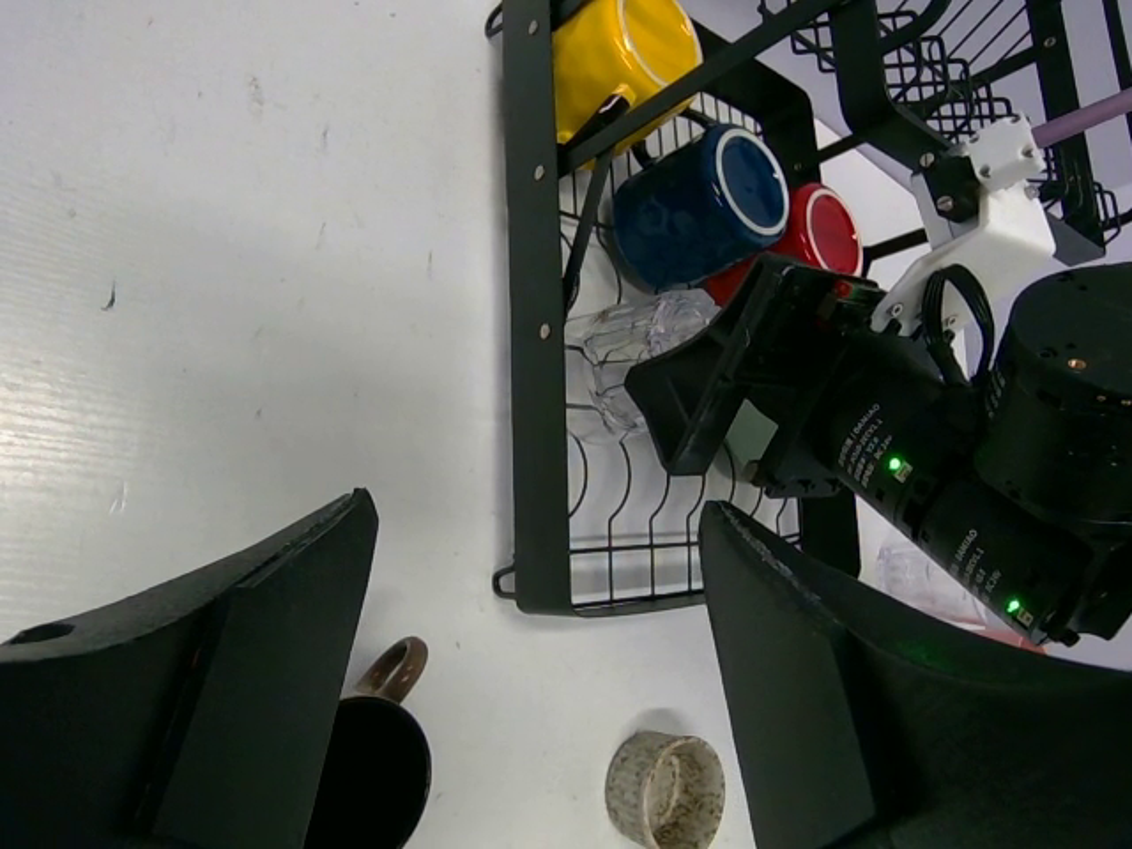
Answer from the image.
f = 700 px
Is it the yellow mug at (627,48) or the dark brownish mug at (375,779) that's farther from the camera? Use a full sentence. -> Of the yellow mug at (627,48) and the dark brownish mug at (375,779), the one sitting further away is the yellow mug.
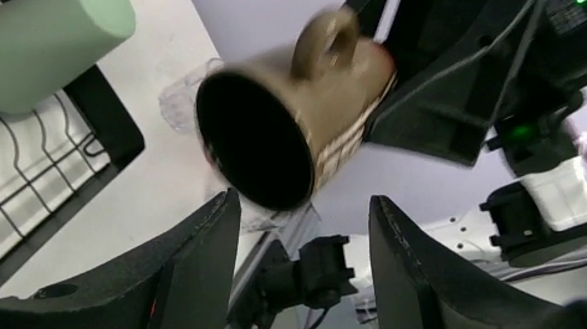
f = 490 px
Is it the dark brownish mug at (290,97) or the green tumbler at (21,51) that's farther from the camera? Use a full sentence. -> Of the dark brownish mug at (290,97) and the green tumbler at (21,51), the one sitting further away is the green tumbler.
